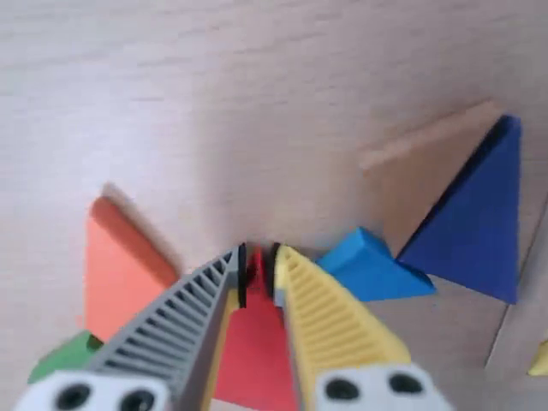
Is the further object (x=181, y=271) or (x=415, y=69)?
(x=181, y=271)

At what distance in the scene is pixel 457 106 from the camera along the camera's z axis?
0.087 meters

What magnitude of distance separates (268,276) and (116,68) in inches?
2.81

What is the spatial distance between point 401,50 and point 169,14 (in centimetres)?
4.7

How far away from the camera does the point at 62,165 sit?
10.0 centimetres

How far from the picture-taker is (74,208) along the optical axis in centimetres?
10.8

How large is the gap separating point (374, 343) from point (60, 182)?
87mm

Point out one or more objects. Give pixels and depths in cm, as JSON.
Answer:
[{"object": "tabletop", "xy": [258, 86], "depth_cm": 8.6}]

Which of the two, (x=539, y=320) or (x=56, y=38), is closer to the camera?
(x=56, y=38)

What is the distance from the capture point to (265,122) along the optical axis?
91 mm

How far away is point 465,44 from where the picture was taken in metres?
0.079

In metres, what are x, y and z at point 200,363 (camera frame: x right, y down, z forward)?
(-0.014, 0.035, 0.084)

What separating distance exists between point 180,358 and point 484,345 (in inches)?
4.23

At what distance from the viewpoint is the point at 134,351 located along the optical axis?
8.1 cm

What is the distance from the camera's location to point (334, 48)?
3.18 inches

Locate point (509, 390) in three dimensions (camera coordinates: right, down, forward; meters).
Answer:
(0.094, 0.073, 0.150)

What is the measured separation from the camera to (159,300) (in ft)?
0.309
